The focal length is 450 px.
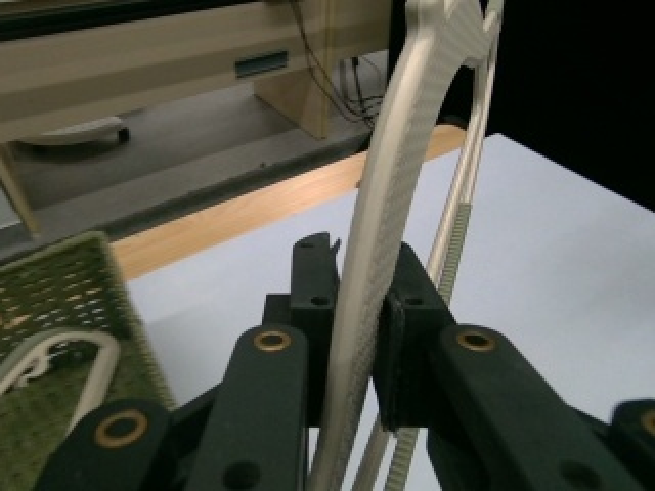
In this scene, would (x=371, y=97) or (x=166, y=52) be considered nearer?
(x=166, y=52)

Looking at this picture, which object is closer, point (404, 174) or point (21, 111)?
point (404, 174)

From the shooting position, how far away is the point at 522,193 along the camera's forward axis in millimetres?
614

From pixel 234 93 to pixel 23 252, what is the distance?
1.291m

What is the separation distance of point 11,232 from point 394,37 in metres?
1.390

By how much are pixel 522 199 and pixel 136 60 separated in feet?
3.977

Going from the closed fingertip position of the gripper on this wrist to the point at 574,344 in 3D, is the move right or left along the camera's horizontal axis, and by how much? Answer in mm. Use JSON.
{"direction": "right", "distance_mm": 230}

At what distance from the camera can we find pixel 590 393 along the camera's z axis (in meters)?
0.394

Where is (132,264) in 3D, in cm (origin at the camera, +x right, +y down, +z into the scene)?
(-22.6, 2.2, 50.0)

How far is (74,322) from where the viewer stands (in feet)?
1.214

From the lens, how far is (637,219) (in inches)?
22.83

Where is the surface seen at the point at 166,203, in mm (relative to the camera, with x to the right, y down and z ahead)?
(-567, -148, 1536)

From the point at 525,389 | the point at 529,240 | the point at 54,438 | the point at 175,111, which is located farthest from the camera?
the point at 175,111

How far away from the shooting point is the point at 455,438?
0.236 feet

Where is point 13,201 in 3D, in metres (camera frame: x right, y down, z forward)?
(-0.951, -0.134, 1.284)

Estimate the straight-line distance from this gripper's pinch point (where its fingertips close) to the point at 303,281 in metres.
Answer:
0.026

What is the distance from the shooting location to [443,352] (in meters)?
0.072

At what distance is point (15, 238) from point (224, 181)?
0.705 m

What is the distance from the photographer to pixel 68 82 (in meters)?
1.237

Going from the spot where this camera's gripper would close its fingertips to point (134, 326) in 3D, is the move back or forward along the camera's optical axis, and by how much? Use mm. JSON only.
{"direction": "forward", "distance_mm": 164}

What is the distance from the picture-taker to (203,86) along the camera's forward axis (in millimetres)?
1495

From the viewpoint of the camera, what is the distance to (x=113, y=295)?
0.377 metres

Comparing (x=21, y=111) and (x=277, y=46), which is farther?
(x=277, y=46)

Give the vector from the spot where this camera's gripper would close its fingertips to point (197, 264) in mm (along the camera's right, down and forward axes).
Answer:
(-148, 14, 371)

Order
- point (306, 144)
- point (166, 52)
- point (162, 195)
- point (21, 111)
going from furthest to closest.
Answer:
point (306, 144)
point (162, 195)
point (166, 52)
point (21, 111)

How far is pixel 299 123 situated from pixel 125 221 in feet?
2.969

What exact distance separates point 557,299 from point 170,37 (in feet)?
4.356
